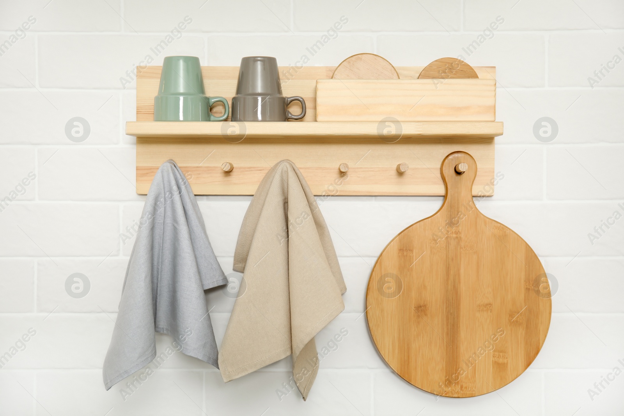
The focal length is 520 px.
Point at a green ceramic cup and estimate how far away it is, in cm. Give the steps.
Pixel: (185, 93)
Edge pixels: (164, 59), (201, 121)
Span in pixels = sqrt((201 - 164)^2 + (121 - 59)^2) = 72 px
True span ≈ 10.5 cm
Depth = focal length * true span / span in pixels = 520 * 10.5 / 72 = 75.8 cm
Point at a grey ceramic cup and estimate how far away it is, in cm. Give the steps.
Pixel: (261, 93)
Edge pixels: (243, 58), (277, 121)
Span in pixels = sqrt((277 - 243)^2 + (121 - 58)^2) = 72 px
True span ≈ 10.5 cm
Depth = focal length * true span / span in pixels = 520 * 10.5 / 72 = 75.8 cm
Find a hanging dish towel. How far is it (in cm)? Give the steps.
Pixel: (282, 280)
Edge pixels: (294, 164), (303, 398)
Span in pixels = sqrt((303 - 294)^2 + (398 - 164)^2) = 234 px
True span ≈ 33.4 cm
Depth = focal length * true span / span in pixels = 520 * 33.4 / 234 = 74.2 cm
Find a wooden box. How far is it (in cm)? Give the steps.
Pixel: (406, 100)
Edge pixels: (316, 100), (495, 100)
Span in pixels = 495 - 316 = 179 px
True span ≈ 26.4 cm
Depth = focal length * true span / span in pixels = 520 * 26.4 / 179 = 76.7 cm
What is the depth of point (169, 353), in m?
0.824
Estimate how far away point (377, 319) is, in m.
0.809
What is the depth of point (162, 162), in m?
0.811
